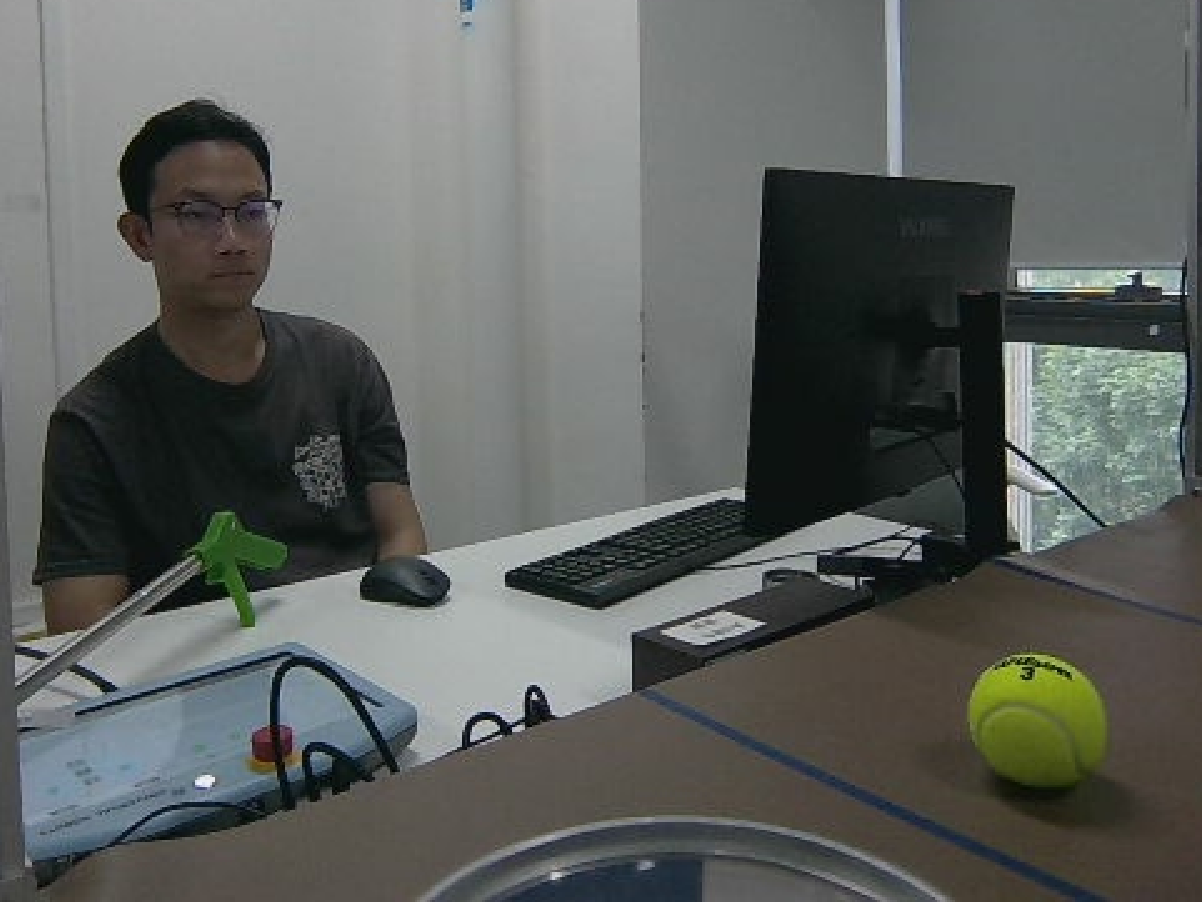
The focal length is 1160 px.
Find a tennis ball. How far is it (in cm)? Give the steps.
Pixel: (1035, 715)
Edges: (968, 719), (1105, 719)
Span in pixels = 1105 − 968 = 137 px
Actual span ≈ 6.8 cm
Depth = focal length × actual span ÷ span in pixels = 1160 × 6.8 ÷ 137 = 57.6 cm
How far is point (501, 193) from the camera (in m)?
2.567
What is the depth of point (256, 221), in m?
1.425
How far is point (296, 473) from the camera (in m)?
1.533
